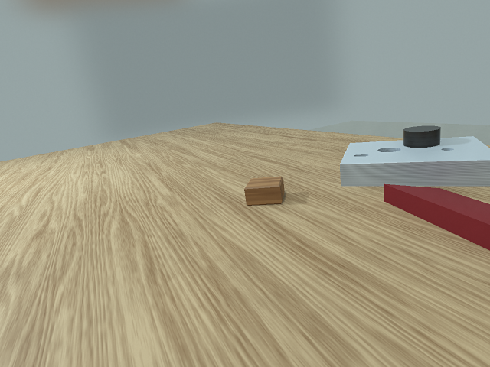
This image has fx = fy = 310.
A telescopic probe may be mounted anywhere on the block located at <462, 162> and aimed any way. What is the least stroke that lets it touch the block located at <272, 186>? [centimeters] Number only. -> 6.1
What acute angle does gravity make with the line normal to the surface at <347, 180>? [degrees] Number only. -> 90
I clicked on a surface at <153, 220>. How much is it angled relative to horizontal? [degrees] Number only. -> 0
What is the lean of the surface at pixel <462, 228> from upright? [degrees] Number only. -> 0
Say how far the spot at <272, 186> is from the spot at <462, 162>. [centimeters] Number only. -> 17.7
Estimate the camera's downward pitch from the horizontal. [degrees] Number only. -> 17
